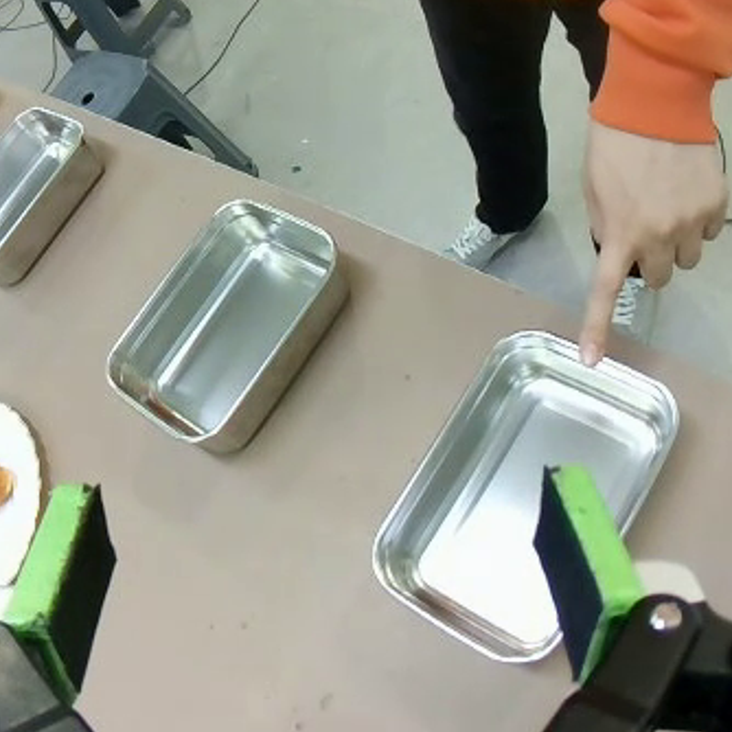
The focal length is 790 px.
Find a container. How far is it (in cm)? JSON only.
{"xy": [204, 360], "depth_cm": 63.1}
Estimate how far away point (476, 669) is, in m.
0.431
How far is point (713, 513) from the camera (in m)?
0.419
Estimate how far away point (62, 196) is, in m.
0.770
